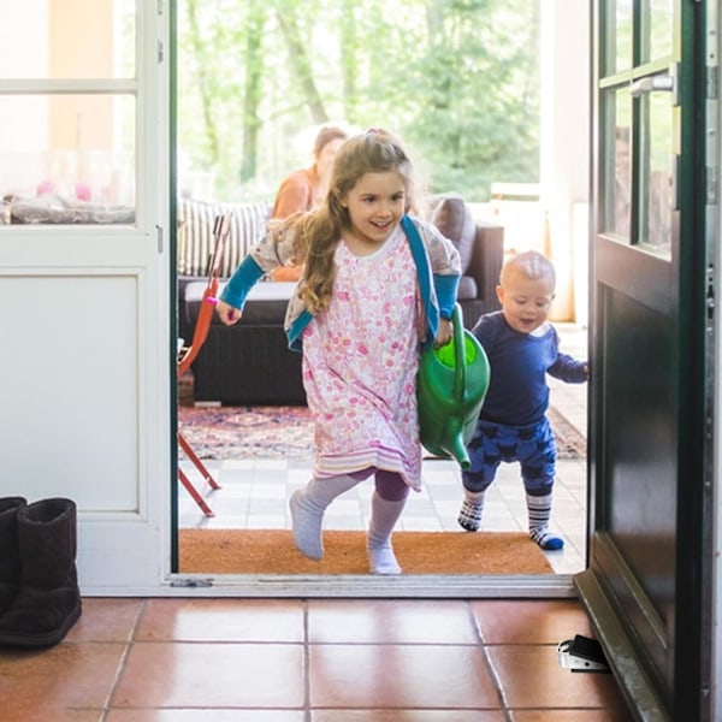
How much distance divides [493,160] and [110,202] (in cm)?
769

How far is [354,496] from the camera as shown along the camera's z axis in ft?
16.9

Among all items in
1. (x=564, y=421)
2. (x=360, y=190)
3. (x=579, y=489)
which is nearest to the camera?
(x=360, y=190)

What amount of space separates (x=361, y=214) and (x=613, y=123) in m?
0.68

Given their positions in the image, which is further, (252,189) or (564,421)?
(252,189)

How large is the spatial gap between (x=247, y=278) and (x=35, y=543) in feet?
3.13

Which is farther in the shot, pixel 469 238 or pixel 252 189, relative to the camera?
pixel 252 189

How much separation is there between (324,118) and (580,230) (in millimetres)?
2384

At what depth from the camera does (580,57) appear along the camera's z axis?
10.4m

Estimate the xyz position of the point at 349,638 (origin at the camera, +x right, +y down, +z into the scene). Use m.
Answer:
(-0.03, 0.64, 3.46)

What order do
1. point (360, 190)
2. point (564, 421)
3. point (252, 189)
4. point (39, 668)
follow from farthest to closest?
point (252, 189) → point (564, 421) → point (360, 190) → point (39, 668)

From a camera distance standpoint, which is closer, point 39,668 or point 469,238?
point 39,668

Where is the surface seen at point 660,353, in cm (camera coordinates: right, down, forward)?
(57, -1, 285)

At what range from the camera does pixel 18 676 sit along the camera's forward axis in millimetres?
3174

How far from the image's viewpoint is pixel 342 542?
14.5 feet

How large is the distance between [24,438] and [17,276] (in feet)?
1.32

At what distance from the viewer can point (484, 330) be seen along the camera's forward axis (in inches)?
178

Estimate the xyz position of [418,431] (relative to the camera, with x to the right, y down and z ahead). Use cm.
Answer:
(15, 18, 396)

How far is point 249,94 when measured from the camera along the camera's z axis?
11242 millimetres

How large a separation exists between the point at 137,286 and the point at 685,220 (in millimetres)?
1568

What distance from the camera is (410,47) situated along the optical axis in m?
11.1

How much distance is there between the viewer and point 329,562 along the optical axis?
4172 millimetres

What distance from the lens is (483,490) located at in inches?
179
